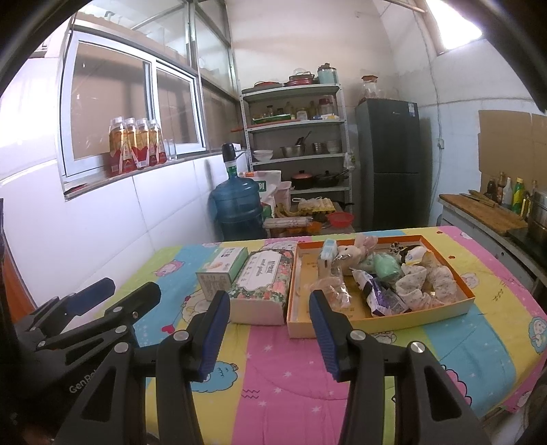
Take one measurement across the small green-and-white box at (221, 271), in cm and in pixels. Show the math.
True span ≈ 11.6 cm
Edges: (202, 291), (246, 247)
Span in the image = √((246 - 202)² + (291 - 247)²) = 62 px
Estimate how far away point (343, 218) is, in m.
1.326
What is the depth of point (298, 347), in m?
0.251
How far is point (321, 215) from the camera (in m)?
1.476
